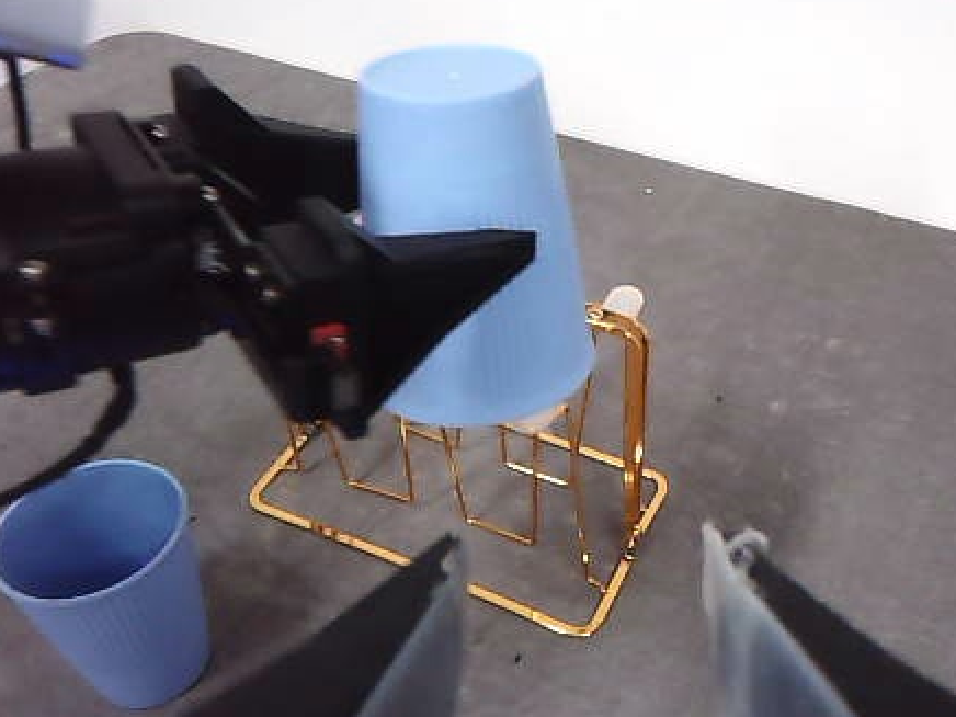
* **the pale blue ribbed plastic cup at [90, 551] z-depth (cm):** 49
* **the pale blue ribbed plastic cup at [90, 551] lateral offset from jaws (cm; count right as positive):** -25
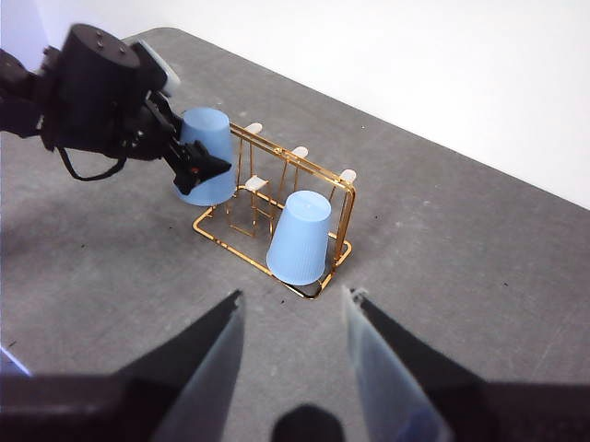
* **the blue cup at [296, 257] z-depth (cm):** 52
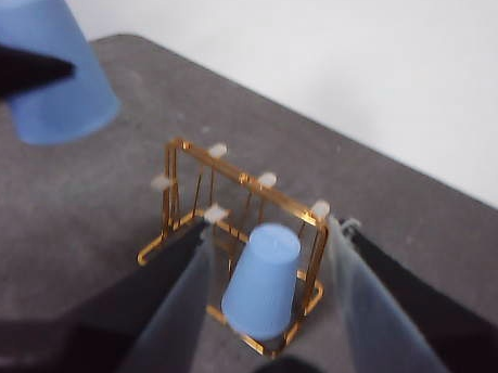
* **the blue cup at [27, 15] z-depth (cm):** 35
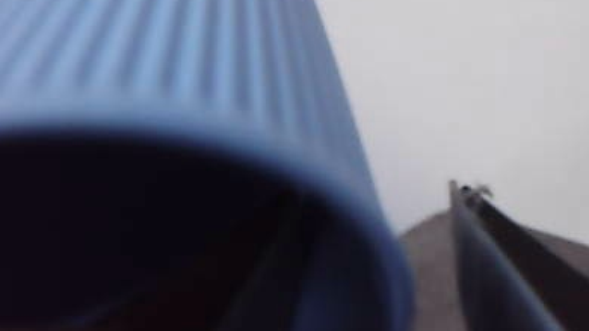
* **the pale blue ribbed plastic cup at [135, 89] z-depth (cm):** 8
